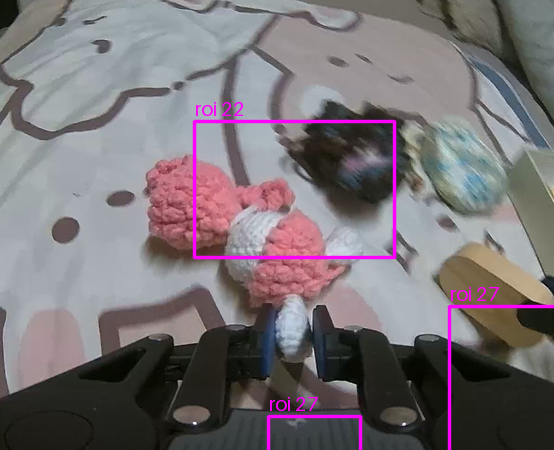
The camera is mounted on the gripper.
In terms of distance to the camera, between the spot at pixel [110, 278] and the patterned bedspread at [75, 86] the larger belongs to the patterned bedspread at [75, 86].
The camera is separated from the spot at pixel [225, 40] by 14.3 inches.
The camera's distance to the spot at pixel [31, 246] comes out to 7.3 inches.
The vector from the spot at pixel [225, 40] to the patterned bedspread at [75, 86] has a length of 7.0 inches.
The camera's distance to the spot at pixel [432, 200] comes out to 11.0 inches.
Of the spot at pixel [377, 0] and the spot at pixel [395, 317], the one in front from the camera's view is the spot at pixel [395, 317].
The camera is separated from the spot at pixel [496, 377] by 2.7 inches.
